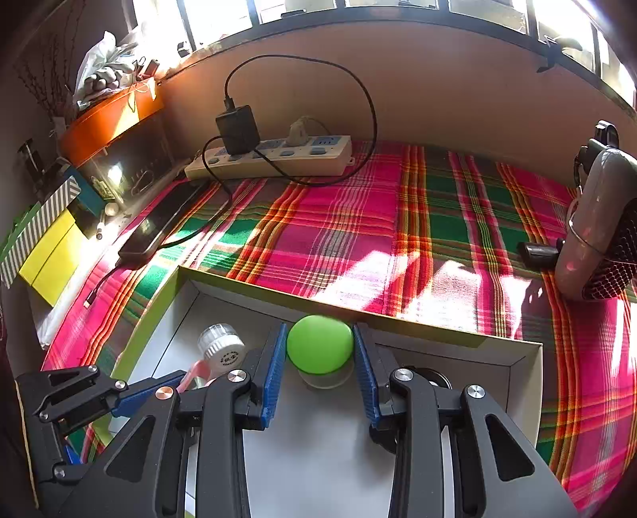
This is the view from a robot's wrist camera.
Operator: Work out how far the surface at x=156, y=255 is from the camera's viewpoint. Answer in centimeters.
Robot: About 23.5 centimeters
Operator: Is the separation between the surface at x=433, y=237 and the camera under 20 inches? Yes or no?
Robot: Yes
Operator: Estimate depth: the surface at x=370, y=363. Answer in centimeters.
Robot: About 8.4 centimeters
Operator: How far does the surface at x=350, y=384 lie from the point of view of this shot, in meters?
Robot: About 0.126 meters
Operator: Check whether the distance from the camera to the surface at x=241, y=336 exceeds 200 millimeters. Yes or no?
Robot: No
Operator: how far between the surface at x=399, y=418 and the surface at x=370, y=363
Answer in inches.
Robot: About 1.0 inches
